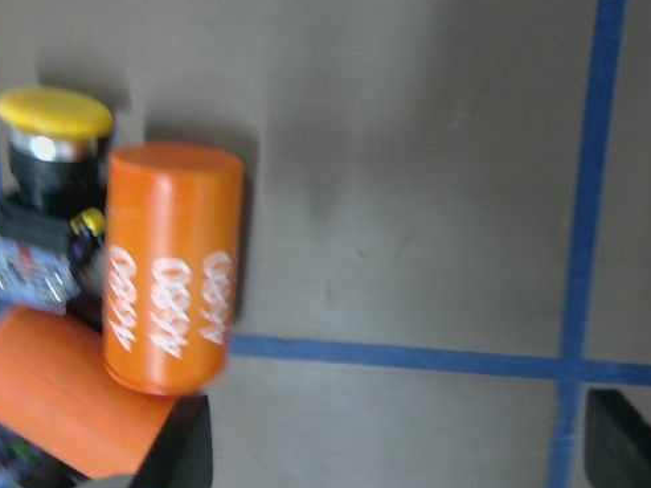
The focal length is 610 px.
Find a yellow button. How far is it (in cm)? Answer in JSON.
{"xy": [60, 114], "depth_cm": 21.9}
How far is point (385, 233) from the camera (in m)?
0.248
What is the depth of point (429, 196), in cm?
24.3
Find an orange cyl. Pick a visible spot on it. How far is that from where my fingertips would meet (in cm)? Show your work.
Where the fingertips would meet: pixel (392, 406), depth ≈ 16.0 cm
Orange cyl: pixel (175, 193), depth ≈ 20.6 cm
Ahead = object depth - fingertip depth = 20.6 - 16.0 = 4.6 cm
Right of the fingertips ≈ -6.9 cm
Down from the fingertips ≈ -5.5 cm
Distance = √(ahead² + right² + down²) = √(4.6² + (-6.9)² + (-5.5)²) = 10.0 cm
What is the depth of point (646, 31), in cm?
22.2
